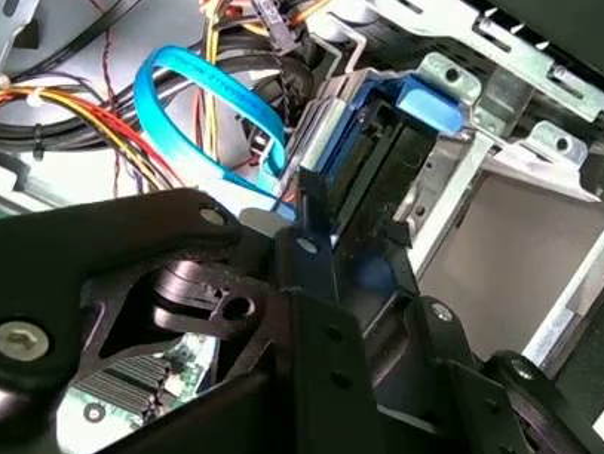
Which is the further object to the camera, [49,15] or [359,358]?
[49,15]

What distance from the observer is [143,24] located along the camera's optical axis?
289 millimetres

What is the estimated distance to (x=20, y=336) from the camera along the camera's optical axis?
6.7cm

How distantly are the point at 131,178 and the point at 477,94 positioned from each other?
19.2cm

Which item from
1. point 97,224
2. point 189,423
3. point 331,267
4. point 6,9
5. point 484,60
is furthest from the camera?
point 6,9

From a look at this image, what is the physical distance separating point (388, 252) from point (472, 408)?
0.059m

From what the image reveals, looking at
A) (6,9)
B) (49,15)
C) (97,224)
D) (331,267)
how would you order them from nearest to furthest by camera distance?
(97,224), (331,267), (6,9), (49,15)

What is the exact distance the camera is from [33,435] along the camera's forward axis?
68mm

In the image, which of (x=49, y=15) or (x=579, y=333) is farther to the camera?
(x=49, y=15)

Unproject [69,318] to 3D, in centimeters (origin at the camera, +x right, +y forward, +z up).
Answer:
(-2.9, 7.3, -1.1)

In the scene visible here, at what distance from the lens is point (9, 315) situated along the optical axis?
69 mm

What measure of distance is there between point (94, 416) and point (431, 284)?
19.6 centimetres

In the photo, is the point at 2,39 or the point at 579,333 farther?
the point at 2,39

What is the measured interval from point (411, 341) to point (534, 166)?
93 millimetres

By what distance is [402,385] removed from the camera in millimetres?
113

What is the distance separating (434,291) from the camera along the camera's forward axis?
0.298 metres

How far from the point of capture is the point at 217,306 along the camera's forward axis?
108 millimetres

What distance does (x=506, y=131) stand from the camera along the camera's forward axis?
16.0 centimetres

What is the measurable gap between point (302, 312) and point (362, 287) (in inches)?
2.08

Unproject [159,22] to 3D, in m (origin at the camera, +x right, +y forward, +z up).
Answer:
(-0.069, 0.290, 0.098)

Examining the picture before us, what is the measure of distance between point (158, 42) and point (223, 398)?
24.7cm

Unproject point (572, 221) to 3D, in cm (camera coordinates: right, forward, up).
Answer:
(8.9, 19.2, 0.2)

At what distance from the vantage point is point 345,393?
0.079 meters
